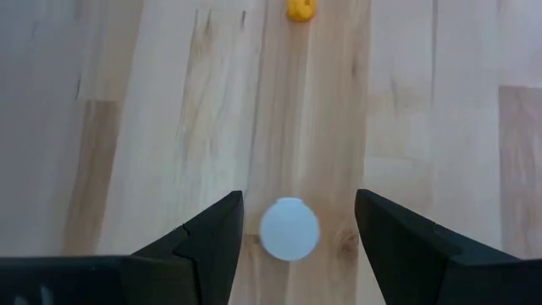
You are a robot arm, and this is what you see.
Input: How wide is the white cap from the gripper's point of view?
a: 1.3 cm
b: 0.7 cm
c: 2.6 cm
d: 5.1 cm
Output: c
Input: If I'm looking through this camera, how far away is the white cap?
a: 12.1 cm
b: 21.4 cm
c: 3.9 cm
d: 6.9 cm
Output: a
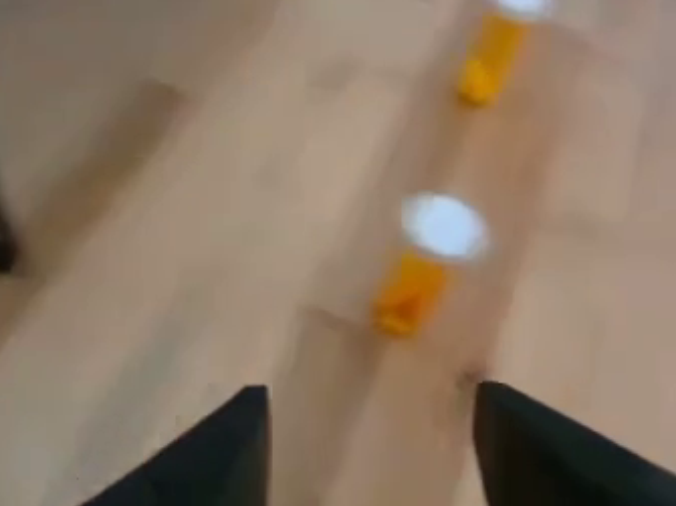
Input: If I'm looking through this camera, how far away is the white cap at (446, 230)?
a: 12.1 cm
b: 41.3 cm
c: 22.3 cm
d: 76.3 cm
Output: c
